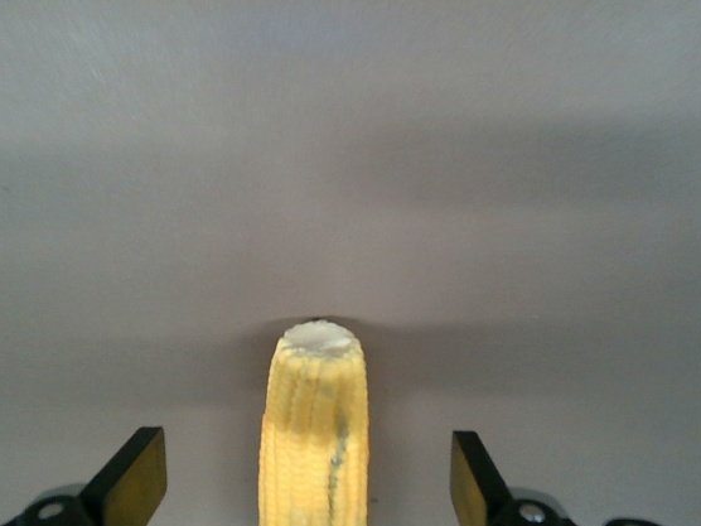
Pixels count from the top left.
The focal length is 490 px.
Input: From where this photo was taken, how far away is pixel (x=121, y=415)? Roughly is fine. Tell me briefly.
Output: Pixel (x=121, y=415) sits 0.24 m from the camera.
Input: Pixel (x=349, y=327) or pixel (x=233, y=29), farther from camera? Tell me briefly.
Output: Seen from the camera, of pixel (x=349, y=327) and pixel (x=233, y=29) the further one is pixel (x=349, y=327).
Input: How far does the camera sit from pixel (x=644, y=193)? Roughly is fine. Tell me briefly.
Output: The estimated depth of pixel (x=644, y=193) from the camera is 0.20 m.
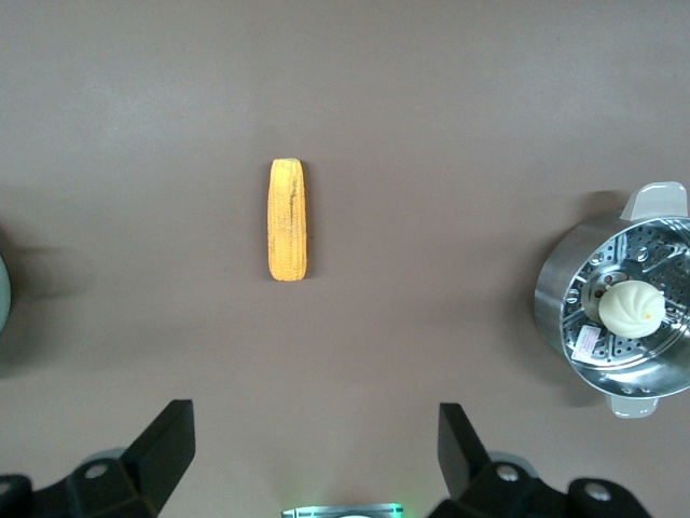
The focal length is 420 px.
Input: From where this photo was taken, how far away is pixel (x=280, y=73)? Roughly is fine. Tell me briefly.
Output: Pixel (x=280, y=73) sits 0.51 m from the camera.
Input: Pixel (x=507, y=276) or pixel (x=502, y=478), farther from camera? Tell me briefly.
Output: Seen from the camera, of pixel (x=507, y=276) and pixel (x=502, y=478) the further one is pixel (x=507, y=276).
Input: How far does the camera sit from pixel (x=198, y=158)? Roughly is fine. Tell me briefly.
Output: The estimated depth of pixel (x=198, y=158) from the camera is 0.54 m.
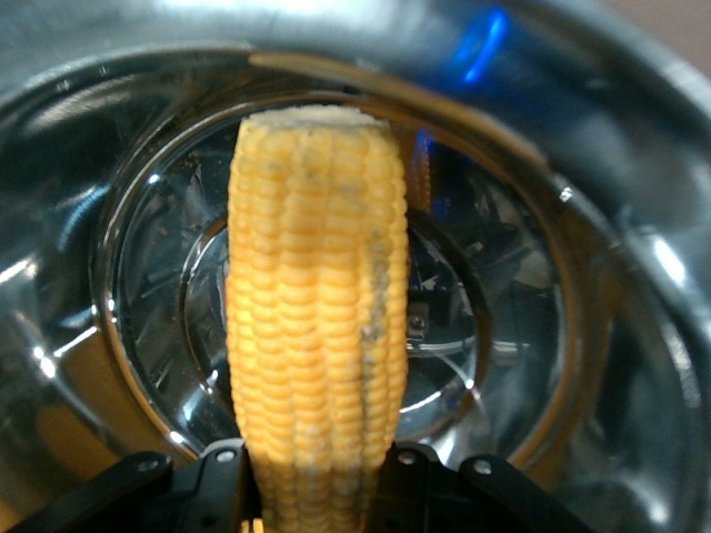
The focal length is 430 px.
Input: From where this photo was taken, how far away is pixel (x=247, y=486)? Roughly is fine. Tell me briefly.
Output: Pixel (x=247, y=486) sits 0.12 m from the camera.
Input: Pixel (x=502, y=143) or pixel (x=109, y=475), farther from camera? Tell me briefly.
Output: Seen from the camera, of pixel (x=502, y=143) and pixel (x=109, y=475) the further one is pixel (x=502, y=143).
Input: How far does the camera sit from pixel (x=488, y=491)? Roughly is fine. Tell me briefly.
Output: The estimated depth of pixel (x=488, y=491) from the camera is 0.10 m.
